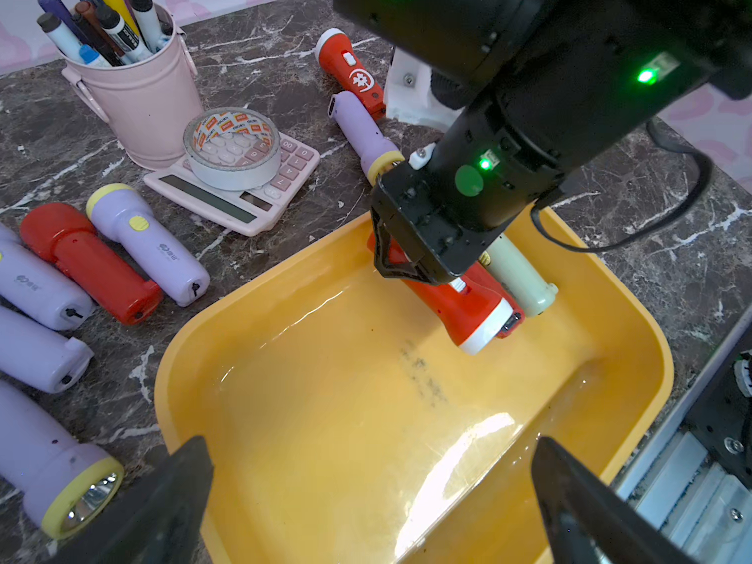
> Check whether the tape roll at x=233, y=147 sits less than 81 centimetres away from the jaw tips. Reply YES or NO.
YES
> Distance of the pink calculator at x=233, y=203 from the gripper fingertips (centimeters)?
~28.4 centimetres
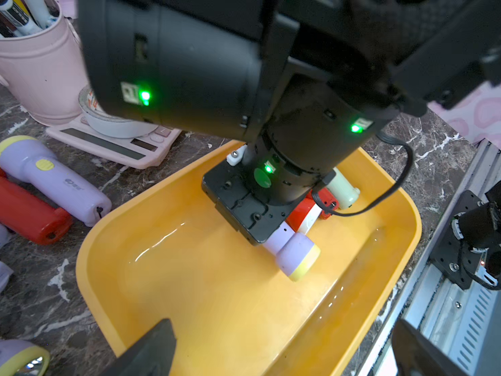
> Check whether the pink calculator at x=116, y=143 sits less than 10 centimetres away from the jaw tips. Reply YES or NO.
NO
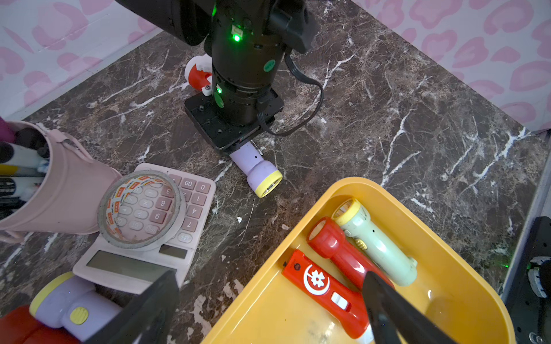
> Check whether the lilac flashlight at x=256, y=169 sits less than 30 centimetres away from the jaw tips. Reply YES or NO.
YES
